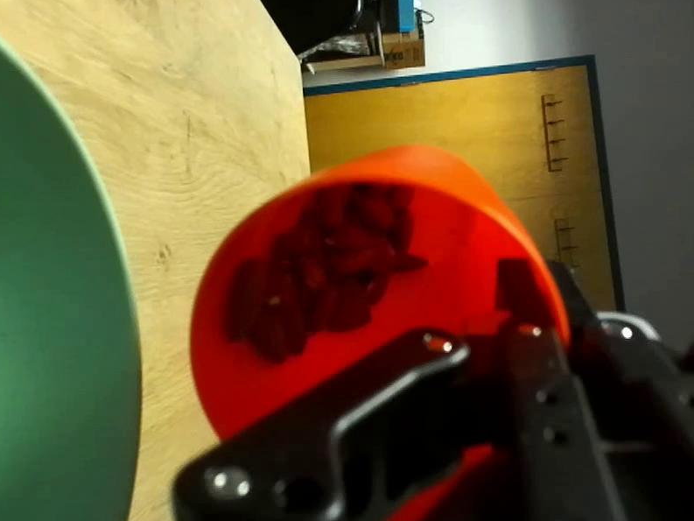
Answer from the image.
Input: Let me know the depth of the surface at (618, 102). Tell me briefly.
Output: It's 3.73m away.
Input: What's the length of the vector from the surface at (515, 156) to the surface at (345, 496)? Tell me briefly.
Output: They're about 3.69m apart.
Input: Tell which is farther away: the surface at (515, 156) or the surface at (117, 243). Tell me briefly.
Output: the surface at (515, 156)
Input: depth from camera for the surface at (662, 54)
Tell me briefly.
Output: Depth: 3.72m.
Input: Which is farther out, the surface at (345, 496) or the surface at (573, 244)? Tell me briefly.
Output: The surface at (573, 244) lies farther out.
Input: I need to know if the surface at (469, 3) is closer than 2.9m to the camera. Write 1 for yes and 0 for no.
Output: 0
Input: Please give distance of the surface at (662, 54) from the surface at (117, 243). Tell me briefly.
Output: It comes to 4.24m.
